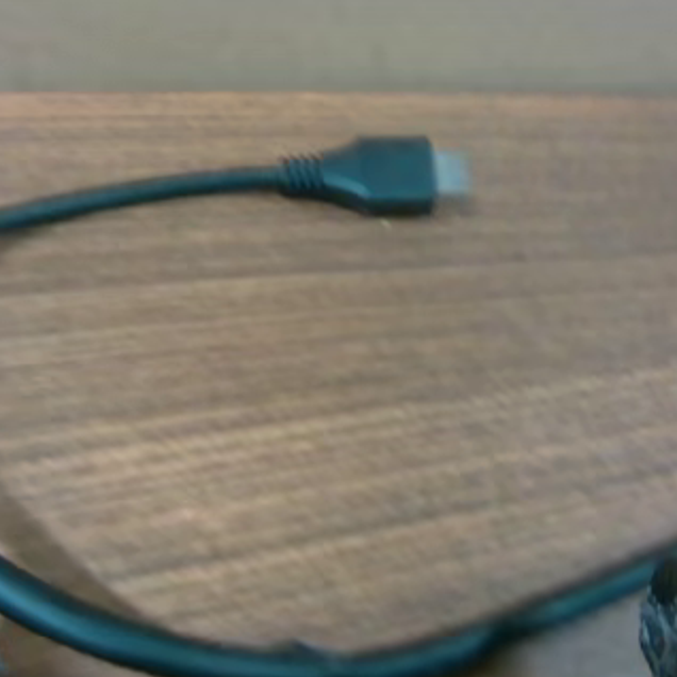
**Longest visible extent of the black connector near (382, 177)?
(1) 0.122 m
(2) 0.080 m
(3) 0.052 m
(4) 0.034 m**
3

